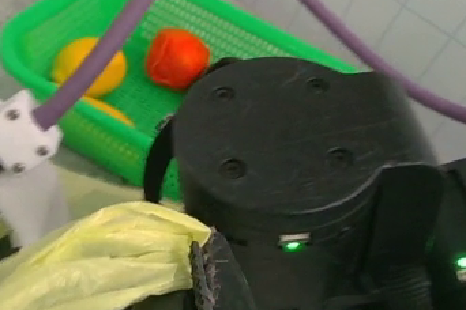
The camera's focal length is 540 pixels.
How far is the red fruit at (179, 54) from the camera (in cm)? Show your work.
Actual span ≈ 6.7 cm
Opposite edges: (163, 85), (190, 33)
Span in the image = √((190 − 163)² + (85 − 33)²) = 59 px
Distance = focal length × actual span ÷ span in the image = 540 × 6.7 ÷ 59 = 61.3 cm
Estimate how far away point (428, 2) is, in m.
0.729
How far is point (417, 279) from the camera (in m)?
0.160
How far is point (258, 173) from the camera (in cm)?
13.3
